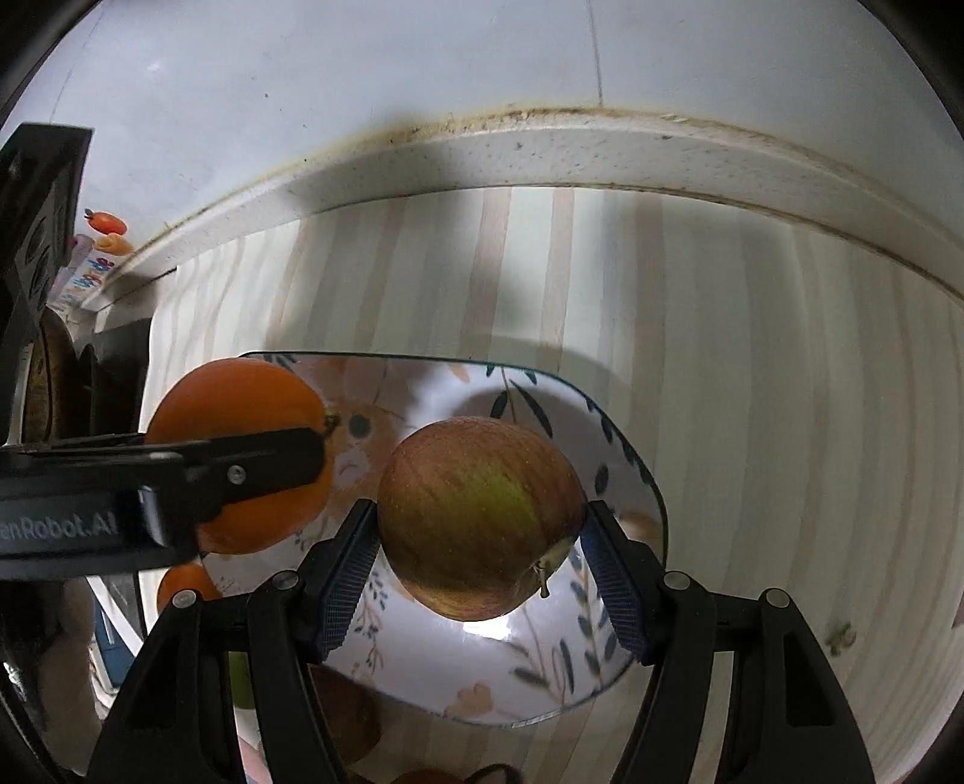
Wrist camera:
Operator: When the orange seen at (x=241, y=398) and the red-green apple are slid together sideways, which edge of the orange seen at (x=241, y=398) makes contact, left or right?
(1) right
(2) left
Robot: 1
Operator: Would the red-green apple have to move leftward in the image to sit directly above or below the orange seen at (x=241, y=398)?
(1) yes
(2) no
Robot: 1
